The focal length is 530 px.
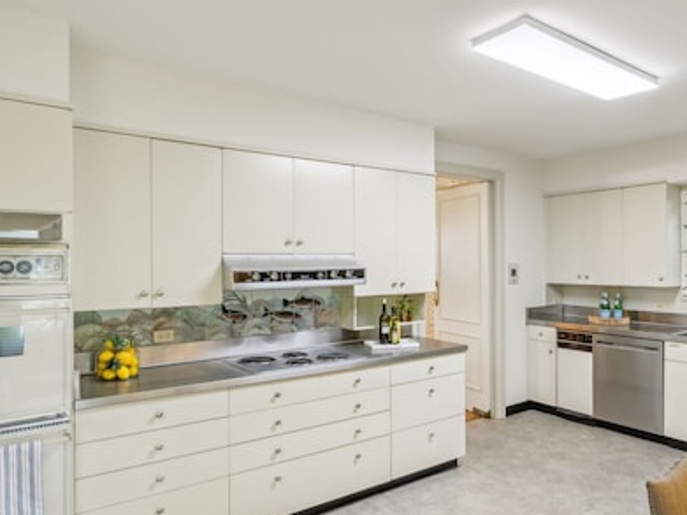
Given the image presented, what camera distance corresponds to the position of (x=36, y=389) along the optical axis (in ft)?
7.59

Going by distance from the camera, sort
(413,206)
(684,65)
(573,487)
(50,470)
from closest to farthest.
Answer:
1. (50,470)
2. (684,65)
3. (573,487)
4. (413,206)

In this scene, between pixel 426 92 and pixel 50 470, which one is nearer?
pixel 50 470

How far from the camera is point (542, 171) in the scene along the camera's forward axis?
548cm

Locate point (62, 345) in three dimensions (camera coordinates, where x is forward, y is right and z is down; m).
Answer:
(2.38, -1.22, 0.39)

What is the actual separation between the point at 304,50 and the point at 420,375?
2.20 m

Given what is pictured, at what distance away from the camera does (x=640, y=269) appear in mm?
4628

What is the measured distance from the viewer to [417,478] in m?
3.62

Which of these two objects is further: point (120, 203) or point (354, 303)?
point (354, 303)

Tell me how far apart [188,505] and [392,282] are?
6.48ft

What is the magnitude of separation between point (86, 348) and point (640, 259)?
447 cm

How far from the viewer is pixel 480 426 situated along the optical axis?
4749mm

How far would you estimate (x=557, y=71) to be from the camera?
282 cm

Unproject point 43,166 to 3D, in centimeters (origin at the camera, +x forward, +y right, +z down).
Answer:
(242, -130, -39)

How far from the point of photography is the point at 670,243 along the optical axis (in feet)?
14.7

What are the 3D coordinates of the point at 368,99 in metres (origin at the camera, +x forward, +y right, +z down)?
(3.51, 0.18, -1.03)

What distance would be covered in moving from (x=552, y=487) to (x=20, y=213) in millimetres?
3448

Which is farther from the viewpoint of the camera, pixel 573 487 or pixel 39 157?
pixel 573 487

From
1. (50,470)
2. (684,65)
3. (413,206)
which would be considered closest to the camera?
(50,470)

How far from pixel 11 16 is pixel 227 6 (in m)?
0.92

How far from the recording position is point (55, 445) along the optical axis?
235cm

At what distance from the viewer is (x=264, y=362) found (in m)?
3.26

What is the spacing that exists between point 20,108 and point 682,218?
16.3 feet
